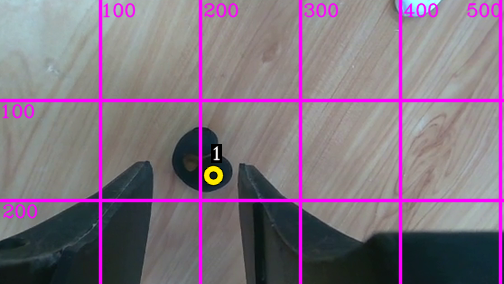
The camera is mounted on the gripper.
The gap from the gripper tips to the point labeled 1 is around 0.8 inches.
